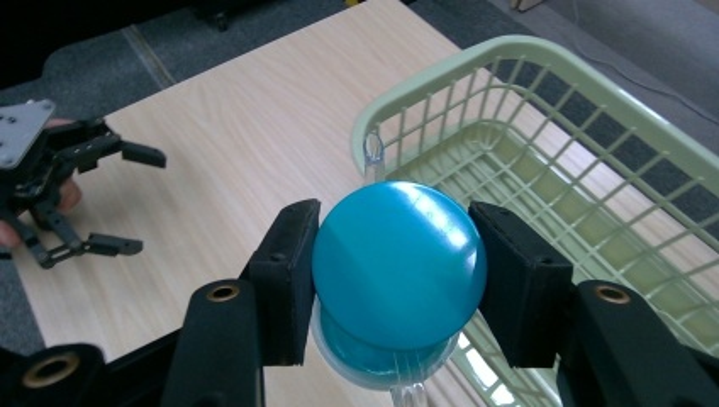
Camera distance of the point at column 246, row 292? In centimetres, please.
It's roughly 6.6 cm from the lens.
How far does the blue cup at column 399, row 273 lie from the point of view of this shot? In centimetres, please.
7.7 cm or so.
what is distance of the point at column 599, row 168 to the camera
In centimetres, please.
I'd estimate 44.2 cm.
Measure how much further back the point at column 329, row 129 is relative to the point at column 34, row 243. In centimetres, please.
I'd say 17.3 cm.
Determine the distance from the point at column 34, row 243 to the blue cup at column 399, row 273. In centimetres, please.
It comes to 32.9 cm.
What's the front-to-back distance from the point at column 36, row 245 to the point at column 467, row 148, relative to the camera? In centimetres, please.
About 13.3 cm further away.
